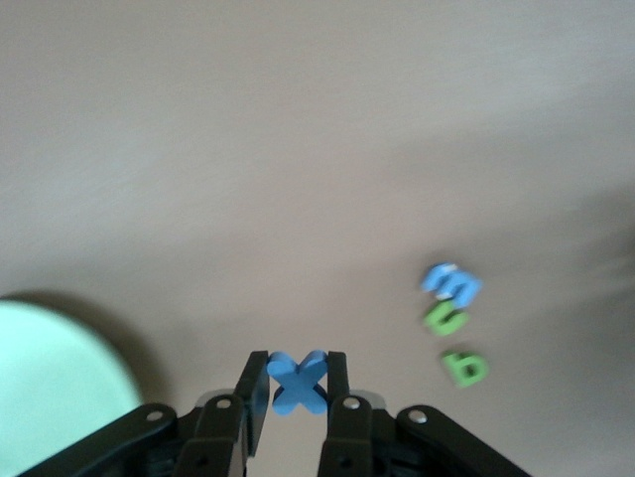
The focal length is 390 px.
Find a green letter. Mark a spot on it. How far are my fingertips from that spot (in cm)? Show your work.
Where the fingertips would meet: at (296, 388), depth ≈ 16.4 cm
Green letter: at (468, 368), depth ≈ 30.8 cm
Ahead = object depth - fingertip depth = 30.8 - 16.4 = 14.4 cm
Right of the fingertips ≈ 13.0 cm
Down from the fingertips ≈ 3.9 cm
Straight-line distance = sqrt(ahead^2 + right^2 + down^2) = sqrt(14.4^2 + 13.0^2 + 3.9^2) = 19.8 cm
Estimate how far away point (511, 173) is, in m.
0.278
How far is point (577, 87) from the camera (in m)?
0.266
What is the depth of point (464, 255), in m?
0.291
